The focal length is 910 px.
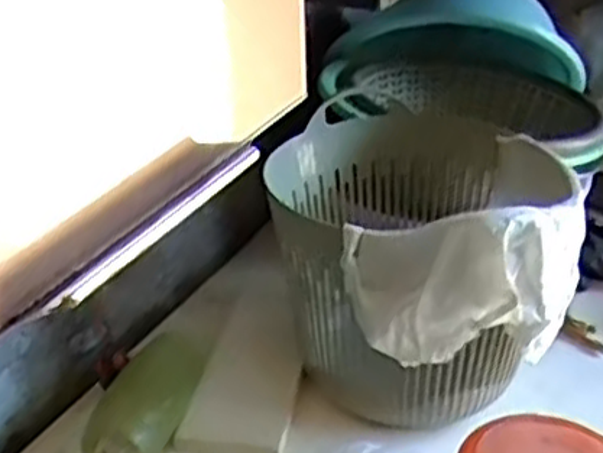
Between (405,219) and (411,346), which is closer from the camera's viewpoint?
(411,346)

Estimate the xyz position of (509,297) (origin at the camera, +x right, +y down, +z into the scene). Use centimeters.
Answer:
(16.0, 5.5, 69.3)

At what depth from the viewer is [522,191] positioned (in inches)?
34.89

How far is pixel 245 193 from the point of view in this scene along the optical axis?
103.6 cm

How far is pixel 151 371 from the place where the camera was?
0.835 m

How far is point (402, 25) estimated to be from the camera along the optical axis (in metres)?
1.248

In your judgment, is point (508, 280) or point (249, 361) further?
point (249, 361)

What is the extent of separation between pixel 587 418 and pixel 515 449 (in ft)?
0.714

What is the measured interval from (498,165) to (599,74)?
0.489 meters

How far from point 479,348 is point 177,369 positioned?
0.939 feet

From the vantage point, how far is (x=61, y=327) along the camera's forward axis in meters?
0.872

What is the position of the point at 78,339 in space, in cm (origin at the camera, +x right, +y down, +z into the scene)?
(-21.9, 11.1, 89.2)

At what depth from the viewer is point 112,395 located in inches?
31.74

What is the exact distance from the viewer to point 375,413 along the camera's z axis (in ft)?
2.759

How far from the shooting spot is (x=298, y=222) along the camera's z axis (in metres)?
0.770

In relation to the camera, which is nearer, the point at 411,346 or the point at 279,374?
the point at 411,346

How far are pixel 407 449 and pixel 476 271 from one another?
7.80 inches

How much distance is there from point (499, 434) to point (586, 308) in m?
0.329

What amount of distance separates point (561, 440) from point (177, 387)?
1.130ft

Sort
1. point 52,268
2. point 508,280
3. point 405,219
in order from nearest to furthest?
point 52,268
point 508,280
point 405,219

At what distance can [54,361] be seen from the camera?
0.866 meters

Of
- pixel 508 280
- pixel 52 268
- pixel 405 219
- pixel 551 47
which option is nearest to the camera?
pixel 52 268

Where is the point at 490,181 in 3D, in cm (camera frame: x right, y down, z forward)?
(19.2, -4.5, 91.4)
